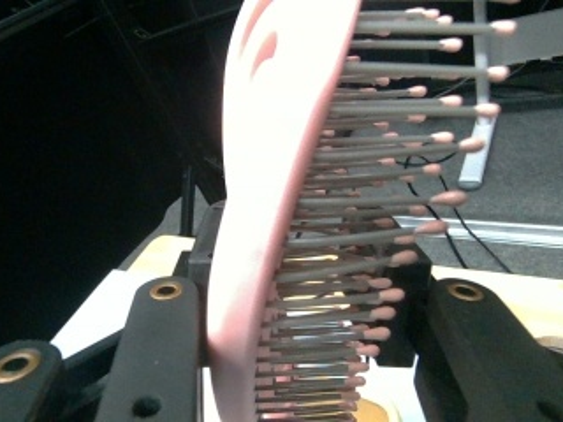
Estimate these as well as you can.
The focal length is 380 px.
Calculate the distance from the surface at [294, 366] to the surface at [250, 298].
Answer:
about 28 millimetres
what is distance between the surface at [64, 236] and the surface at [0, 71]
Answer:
about 490 millimetres
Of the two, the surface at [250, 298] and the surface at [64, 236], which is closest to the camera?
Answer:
the surface at [250, 298]
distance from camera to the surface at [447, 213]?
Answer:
about 1292 millimetres
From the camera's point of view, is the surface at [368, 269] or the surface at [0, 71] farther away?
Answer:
the surface at [0, 71]
